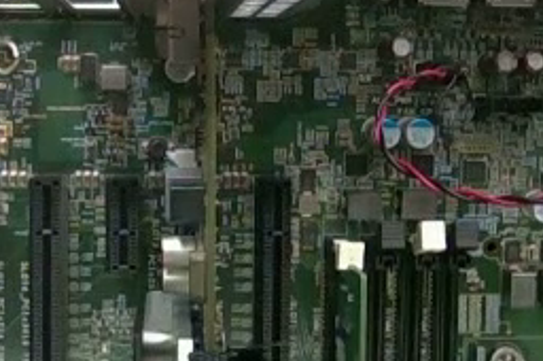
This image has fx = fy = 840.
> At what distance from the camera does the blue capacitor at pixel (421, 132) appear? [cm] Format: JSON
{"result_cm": 23.0}
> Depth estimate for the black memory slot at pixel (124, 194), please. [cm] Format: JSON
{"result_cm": 23.0}
